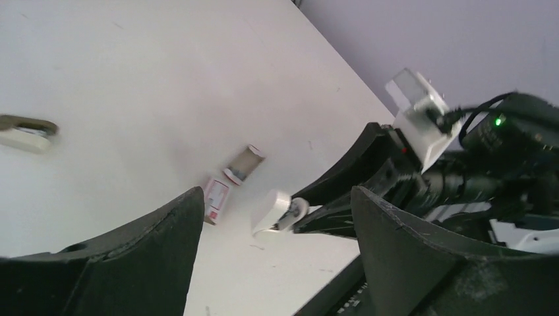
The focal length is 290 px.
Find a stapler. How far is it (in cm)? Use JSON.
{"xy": [26, 131], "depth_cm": 37.1}
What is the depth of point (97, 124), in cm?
43.3
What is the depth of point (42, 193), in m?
0.359
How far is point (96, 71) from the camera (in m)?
0.479
